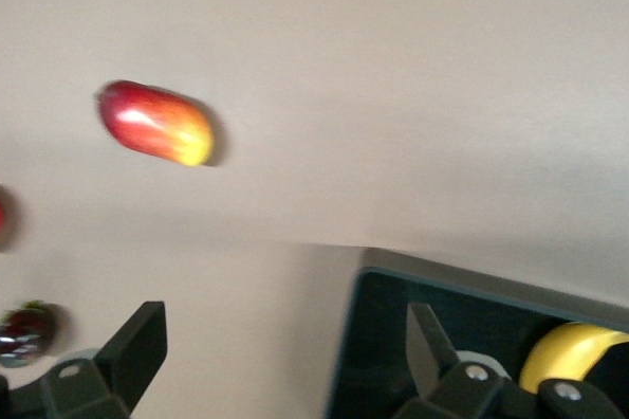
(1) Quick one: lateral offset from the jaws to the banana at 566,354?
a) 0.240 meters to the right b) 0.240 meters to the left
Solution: a)
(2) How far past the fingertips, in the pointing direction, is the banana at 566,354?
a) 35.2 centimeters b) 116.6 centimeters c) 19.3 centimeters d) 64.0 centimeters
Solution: c)
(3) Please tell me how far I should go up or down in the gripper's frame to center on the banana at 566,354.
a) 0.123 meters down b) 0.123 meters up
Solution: a)
